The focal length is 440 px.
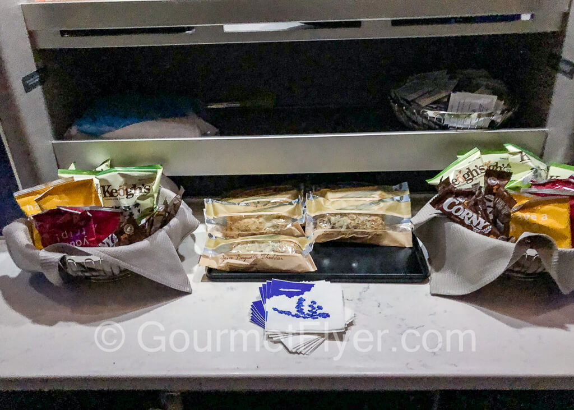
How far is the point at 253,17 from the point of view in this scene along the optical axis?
724 mm

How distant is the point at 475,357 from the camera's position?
1.97 ft

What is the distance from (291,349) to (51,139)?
1.97 feet

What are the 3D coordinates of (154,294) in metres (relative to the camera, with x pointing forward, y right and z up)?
(0.74, -0.22, -0.15)

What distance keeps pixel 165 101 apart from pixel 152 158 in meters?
0.18

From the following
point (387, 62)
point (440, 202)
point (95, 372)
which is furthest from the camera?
point (387, 62)

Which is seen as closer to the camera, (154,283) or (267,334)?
(267,334)

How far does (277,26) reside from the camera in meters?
0.74

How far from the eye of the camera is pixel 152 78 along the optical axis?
41.2 inches

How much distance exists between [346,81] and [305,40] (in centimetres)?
31

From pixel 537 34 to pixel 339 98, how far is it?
1.38ft

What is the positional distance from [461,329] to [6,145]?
82 centimetres

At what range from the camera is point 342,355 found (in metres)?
0.61

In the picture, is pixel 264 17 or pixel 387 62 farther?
pixel 387 62

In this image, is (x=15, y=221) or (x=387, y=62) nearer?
(x=15, y=221)

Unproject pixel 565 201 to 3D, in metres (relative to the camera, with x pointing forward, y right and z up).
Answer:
(0.66, 0.42, 0.01)

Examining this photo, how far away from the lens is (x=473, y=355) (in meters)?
0.60

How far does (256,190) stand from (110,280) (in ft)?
1.11

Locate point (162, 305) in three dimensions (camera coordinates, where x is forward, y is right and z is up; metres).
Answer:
(0.72, -0.20, -0.16)

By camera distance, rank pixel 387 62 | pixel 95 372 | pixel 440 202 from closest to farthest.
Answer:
pixel 95 372
pixel 440 202
pixel 387 62

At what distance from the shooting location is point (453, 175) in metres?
0.77

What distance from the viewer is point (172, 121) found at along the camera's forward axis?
87 cm

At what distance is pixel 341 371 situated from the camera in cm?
59
